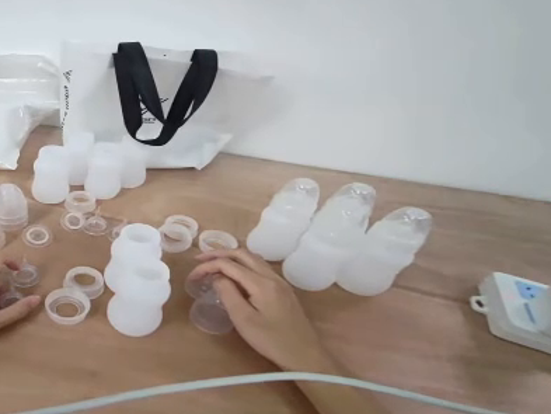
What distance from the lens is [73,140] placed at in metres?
0.570

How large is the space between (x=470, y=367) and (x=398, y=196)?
340 millimetres

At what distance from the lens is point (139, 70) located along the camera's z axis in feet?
1.688

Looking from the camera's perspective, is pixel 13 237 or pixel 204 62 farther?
pixel 204 62

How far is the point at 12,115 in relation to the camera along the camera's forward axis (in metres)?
0.617

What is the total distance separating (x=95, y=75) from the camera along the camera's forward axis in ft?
1.772

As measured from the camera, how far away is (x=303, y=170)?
0.898 meters

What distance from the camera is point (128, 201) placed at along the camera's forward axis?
62.3 centimetres

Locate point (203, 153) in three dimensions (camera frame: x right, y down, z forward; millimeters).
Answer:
(-97, -105, 726)

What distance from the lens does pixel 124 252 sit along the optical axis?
41.7 cm

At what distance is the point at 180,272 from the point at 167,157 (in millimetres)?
232

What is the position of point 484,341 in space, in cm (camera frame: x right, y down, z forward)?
(17.7, 16.5, 60.3)

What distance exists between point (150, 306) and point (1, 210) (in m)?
0.239

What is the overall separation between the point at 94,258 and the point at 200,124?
0.328 m

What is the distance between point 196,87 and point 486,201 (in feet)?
1.695

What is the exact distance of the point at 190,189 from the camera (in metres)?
0.702

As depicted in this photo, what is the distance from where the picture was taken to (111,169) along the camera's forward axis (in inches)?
23.25

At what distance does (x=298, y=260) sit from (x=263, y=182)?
0.264 m

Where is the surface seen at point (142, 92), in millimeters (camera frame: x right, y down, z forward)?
(-142, -179, 527)
